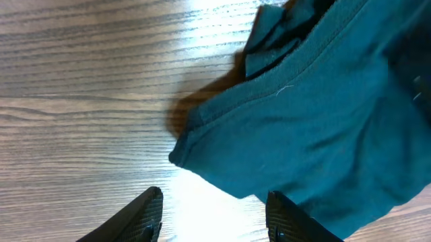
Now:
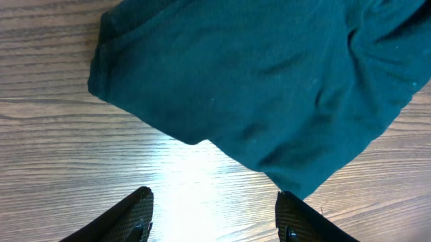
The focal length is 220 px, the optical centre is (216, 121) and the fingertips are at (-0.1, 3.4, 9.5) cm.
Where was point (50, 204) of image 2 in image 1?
[80, 196]
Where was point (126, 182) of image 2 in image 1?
[150, 177]
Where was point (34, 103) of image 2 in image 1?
[67, 99]
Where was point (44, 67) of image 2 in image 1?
[77, 65]
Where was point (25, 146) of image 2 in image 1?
[58, 141]
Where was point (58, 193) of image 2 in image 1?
[87, 186]
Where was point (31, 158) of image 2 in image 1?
[63, 152]
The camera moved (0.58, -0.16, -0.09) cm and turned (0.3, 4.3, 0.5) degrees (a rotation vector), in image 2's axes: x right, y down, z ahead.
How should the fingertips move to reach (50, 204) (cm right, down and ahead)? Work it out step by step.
Same point in image 1: (80, 196)
Lens distortion: small
Corrected for the turn = (80, 196) rotated by (-0.3, -4.3, -0.5) degrees = (56, 203)
Disparity in x = 56 − 50 = 6 px, too small to triangulate
Depth ≈ 18.5 cm
Right of the camera ≈ -14.1 cm
Down from the camera ≈ 7.1 cm
From the fingertips = (right, down, depth) − fingertips = (-14.1, 7.1, 18.5) − (-0.1, 3.4, 9.5) = (-14.0, 3.7, 9.0) cm
Is that point where the fingertips would close? no
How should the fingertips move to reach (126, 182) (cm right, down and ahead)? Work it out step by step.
Same point in image 1: (150, 177)
Lens distortion: small
Corrected for the turn = (150, 177) rotated by (-0.3, -4.3, -0.5) degrees = (132, 180)
Disparity in x = 132 − 126 = 6 px, too small to triangulate
Depth ≈ 19.3 cm
Right of the camera = (x − centre x) × depth / focal length = (126 − 216) × 19.3 / 220 = -7.9 cm
Down from the camera = (y − centre y) × depth / focal length = (182 − 121) × 19.3 / 220 = 5.4 cm
From the fingertips = (right, down, depth) − fingertips = (-7.9, 5.4, 19.3) − (-0.1, 3.4, 9.5) = (-7.8, 2.0, 9.8) cm
Is that point where the fingertips would close? no
